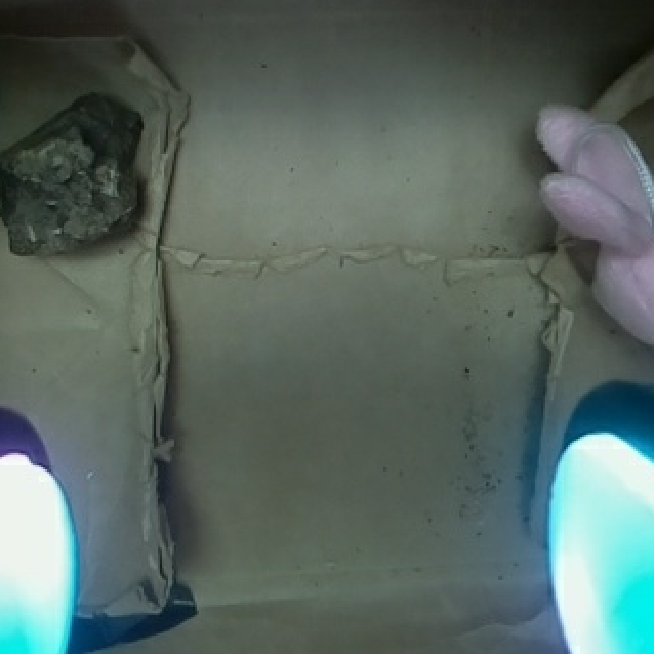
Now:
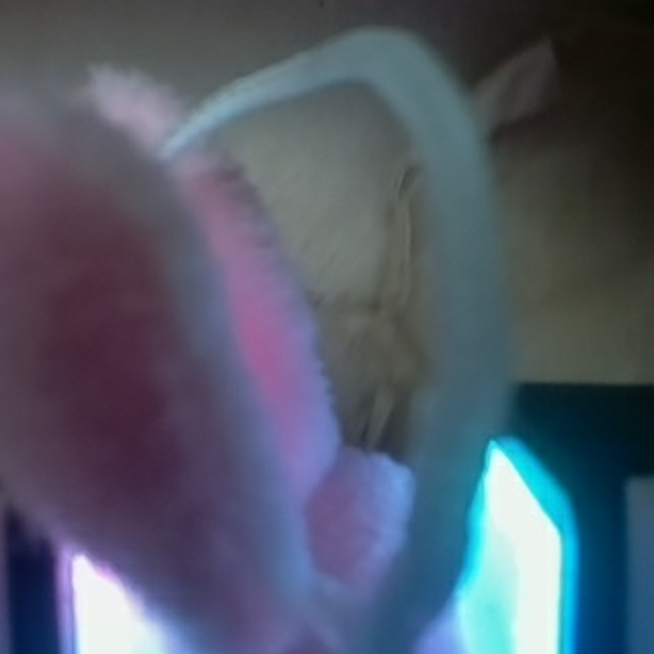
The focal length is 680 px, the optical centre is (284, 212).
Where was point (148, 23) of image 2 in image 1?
[349, 67]
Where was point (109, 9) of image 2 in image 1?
[319, 62]
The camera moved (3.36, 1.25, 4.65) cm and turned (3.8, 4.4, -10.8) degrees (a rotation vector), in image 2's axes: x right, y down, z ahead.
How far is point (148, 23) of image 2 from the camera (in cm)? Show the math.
In image 1: (349, 67)
Lens distortion: small
Without the rotation = (349, 67) rotated by (-3.8, -4.4, 10.8) degrees = (318, 124)
Disparity in x = 318 − 148 = 170 px
Pixels from centre = 318 − 284 = 34 px
Depth = (focal length × move right − pixels from centre × move ahead) / disparity = (680 × 3.36 − 34 × 4.65) / 170 = (2284.8 − 158.1) / 170 = 2126.7 / 170 = 12.5 cm
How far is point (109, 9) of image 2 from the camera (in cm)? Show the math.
In image 1: (319, 62)
Lens distortion: small
Without the rotation = (319, 62) rotated by (-3.8, -4.4, 10.8) degrees = (290, 113)
Disparity in x = 290 − 109 = 181 px
Pixels from centre = 290 − 284 = 6 px
Depth = (focal length × move right − pixels from centre × move ahead) / disparity = (680 × 3.36 − 6 × 4.65) / 181 = (2284.8 − 27.9) / 181 = 2256.9 / 181 = 12.5 cm
